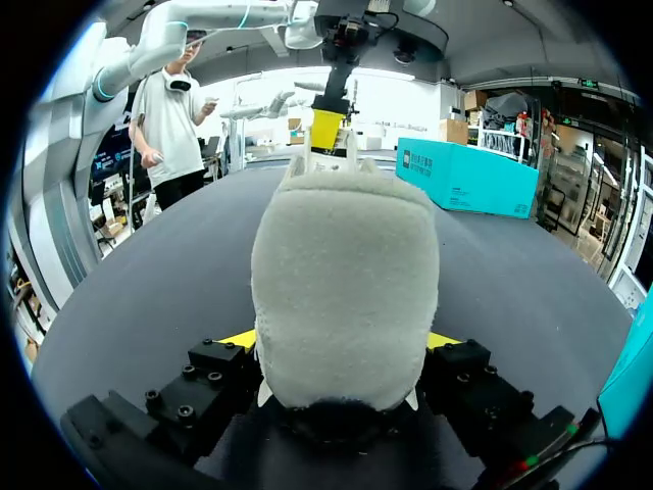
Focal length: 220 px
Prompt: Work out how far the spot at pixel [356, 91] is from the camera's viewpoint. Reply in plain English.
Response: As far as I can tell, the spot at pixel [356, 91] is 132.4 cm from the camera.

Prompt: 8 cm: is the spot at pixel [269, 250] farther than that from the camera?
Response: nope

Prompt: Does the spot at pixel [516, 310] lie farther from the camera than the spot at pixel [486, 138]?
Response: nope

